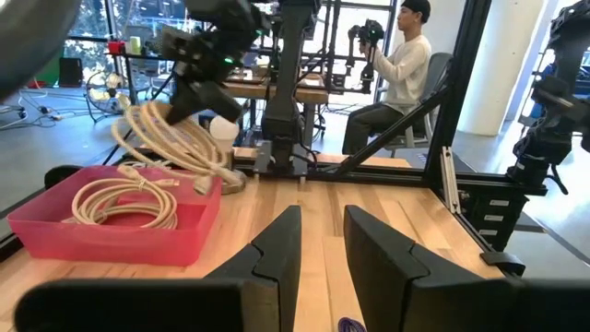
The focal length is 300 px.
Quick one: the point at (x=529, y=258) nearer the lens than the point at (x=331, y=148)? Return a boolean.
true
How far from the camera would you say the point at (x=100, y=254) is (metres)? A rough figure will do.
0.4m
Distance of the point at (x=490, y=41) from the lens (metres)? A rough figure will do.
3.5m
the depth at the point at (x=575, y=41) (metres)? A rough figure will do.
0.6m
